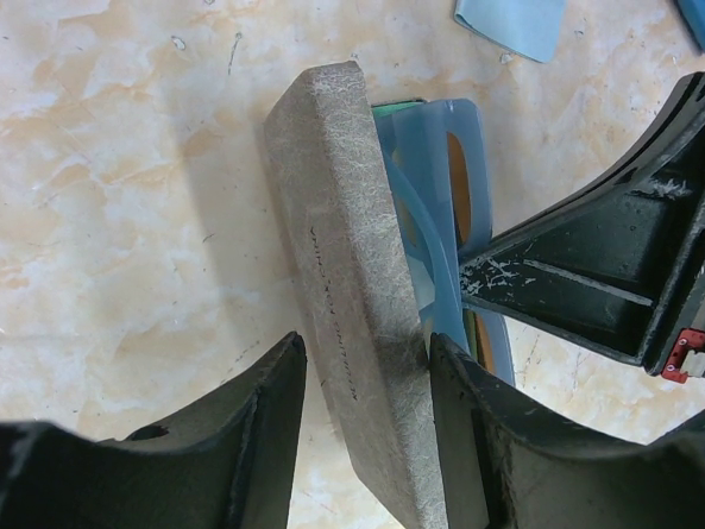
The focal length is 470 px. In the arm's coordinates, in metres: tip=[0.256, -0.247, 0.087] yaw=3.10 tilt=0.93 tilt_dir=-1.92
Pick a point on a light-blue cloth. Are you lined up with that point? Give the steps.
Light-blue cloth: at (523, 26)
Spot straight below the gripper: (368, 345)
Gap right in the picture ~ 0.118 m
Gap up in the picture ~ 0.161 m
Picture right, in the arm's axes = (cos(yaw), sin(yaw)) = (cos(3.10), sin(3.10)) = (-0.999, 0.042)
Picture up, in the arm's axes = (-sin(yaw), cos(yaw)) = (-0.042, -0.999)
Move = gap right * picture right + gap up * picture up = 0.118 * (-0.999, 0.042) + 0.161 * (-0.042, -0.999) = (-0.125, -0.156) m
New position = tip + move = (0.256, -0.247) + (-0.125, -0.156) = (0.131, -0.403) m
Length of the move = sqrt((-0.125)**2 + (-0.156)**2) = 0.200 m
Lined up (within 0.02 m)? 0.200 >= 0.02, so no
